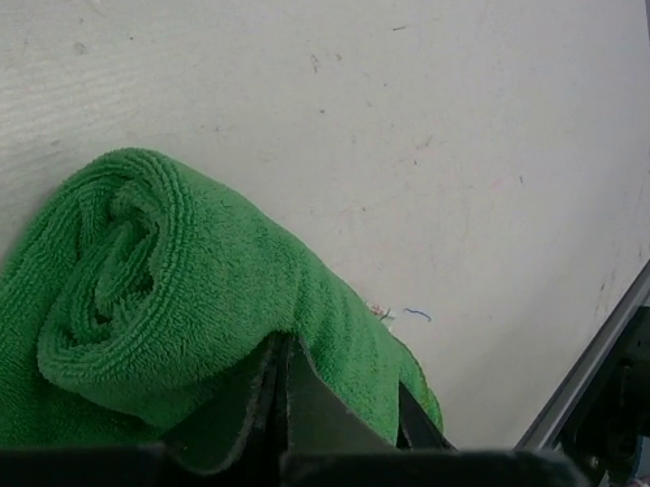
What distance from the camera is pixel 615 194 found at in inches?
18.04

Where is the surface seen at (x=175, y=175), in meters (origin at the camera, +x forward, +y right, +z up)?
(0.127, -0.038, 0.017)

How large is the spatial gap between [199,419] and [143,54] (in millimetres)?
129

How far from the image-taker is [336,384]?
0.144 meters

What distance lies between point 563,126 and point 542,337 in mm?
157

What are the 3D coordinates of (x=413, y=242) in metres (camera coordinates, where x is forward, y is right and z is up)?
(0.263, 0.045, 0.000)

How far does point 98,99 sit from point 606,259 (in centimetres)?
43.2

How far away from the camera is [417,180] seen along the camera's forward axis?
26.5 centimetres

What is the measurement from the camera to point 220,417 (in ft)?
0.281

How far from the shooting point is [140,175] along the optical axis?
0.133 m

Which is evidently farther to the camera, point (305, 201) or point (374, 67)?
point (374, 67)

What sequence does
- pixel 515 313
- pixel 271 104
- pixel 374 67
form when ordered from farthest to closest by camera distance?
1. pixel 515 313
2. pixel 374 67
3. pixel 271 104

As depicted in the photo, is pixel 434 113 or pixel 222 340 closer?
pixel 222 340

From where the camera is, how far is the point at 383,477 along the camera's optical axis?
3.2 centimetres

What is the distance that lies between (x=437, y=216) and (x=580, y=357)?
8.85 inches

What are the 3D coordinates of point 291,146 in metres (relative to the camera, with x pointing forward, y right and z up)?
(0.208, -0.014, 0.040)

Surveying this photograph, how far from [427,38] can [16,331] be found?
23.4 cm

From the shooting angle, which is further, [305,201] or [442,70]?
[442,70]

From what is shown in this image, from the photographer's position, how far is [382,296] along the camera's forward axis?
24.7 cm

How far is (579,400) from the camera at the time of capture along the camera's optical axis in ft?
1.291

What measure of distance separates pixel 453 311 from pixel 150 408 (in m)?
0.202

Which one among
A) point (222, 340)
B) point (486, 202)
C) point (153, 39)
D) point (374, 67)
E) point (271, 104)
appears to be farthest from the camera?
point (486, 202)

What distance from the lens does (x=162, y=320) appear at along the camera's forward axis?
111 mm
